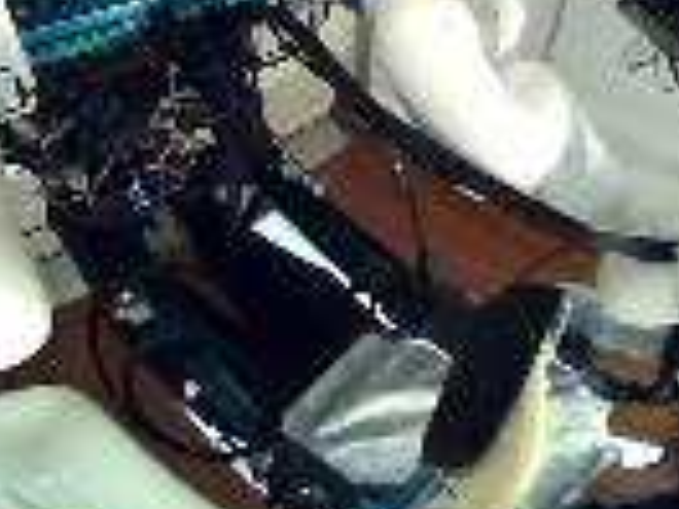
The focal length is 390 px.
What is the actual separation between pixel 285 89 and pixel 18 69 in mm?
1364

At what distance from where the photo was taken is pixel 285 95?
1.612 metres

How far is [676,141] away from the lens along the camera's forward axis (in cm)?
104.2

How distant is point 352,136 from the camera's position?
6.033ft

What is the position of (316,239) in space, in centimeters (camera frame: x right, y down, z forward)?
(-4.4, -3.1, 84.9)

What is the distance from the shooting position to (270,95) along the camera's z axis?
1.548 meters

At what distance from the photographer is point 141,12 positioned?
0.370m

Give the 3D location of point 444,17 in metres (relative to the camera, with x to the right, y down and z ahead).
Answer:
(0.080, -0.161, 0.250)

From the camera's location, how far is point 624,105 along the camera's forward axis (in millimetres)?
1056

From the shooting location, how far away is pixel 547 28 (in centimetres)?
101.0

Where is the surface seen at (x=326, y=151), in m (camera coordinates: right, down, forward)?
(-0.057, -0.447, 1.803)

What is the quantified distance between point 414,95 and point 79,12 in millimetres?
358

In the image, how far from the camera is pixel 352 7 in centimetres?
38.5

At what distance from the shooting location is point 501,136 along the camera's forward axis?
285mm

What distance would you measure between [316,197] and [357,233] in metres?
0.107
